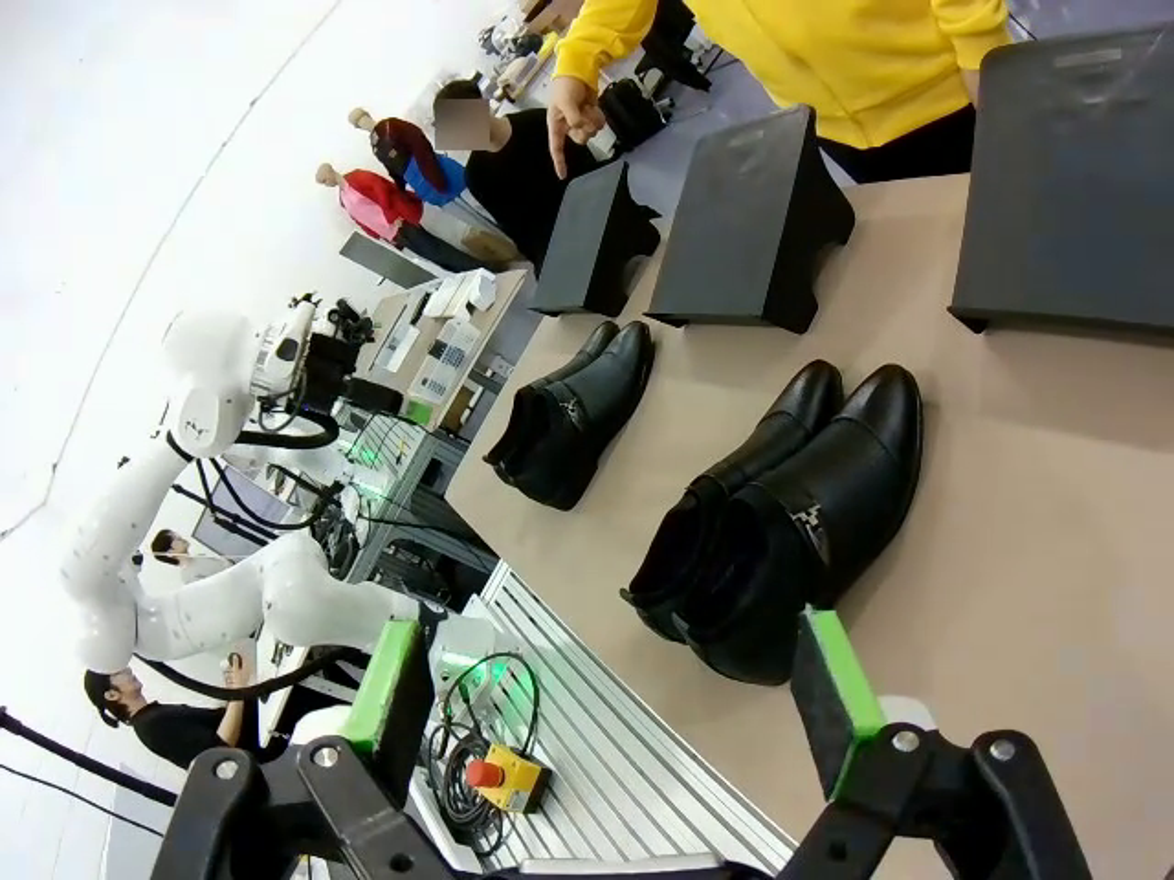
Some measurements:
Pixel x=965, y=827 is 288 mm above the table.
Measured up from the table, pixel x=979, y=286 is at 63 mm.
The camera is 413 mm above the table.
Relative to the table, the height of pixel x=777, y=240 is 78 mm.
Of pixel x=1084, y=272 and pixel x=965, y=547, pixel x=1084, y=272 is higher.
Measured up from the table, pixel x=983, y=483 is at 0 mm.
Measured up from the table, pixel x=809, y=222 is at 54 mm.
